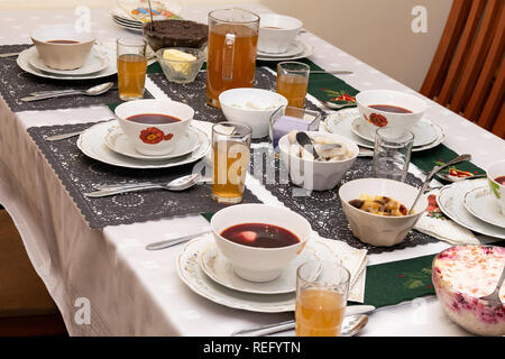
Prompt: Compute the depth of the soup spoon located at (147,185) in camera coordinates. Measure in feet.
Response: 6.2

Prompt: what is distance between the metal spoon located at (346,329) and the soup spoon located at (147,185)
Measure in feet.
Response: 1.7

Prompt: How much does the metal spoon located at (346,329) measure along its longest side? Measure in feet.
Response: 0.6

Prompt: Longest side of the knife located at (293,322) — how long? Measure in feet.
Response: 0.6

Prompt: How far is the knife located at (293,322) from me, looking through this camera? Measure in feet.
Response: 5.1

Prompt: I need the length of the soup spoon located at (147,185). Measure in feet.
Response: 0.6

